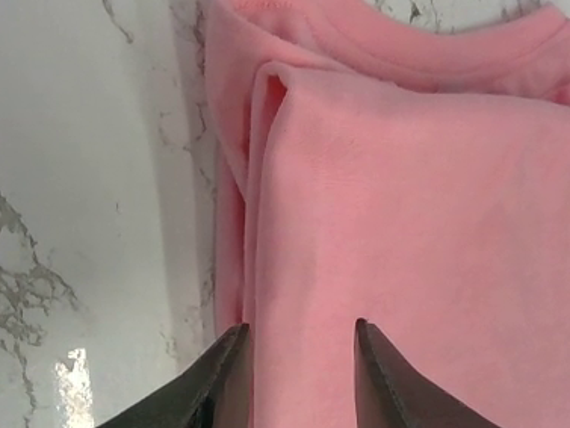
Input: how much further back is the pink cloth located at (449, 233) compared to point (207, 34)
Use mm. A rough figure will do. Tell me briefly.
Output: 51 millimeters more distance.
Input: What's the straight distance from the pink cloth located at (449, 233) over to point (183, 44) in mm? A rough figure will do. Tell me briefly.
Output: About 115 millimeters apart.
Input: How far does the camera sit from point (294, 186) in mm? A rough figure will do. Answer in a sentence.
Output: It's 164 millimeters away.
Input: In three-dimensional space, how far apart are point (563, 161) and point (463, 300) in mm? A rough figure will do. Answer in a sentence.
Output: My estimate is 75 millimeters.
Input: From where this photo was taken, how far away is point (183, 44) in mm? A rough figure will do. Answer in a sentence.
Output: It's 171 millimeters away.
